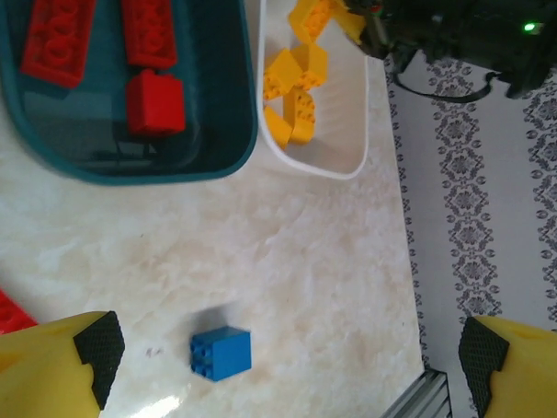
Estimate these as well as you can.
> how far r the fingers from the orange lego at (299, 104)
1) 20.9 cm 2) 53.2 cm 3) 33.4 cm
3
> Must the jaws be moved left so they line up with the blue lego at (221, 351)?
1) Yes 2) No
1
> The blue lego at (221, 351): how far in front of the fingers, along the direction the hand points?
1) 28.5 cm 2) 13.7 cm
2
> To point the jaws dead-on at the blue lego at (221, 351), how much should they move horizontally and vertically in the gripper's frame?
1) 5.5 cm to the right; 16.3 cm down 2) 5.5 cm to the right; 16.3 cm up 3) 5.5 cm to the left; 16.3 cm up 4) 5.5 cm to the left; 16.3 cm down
4
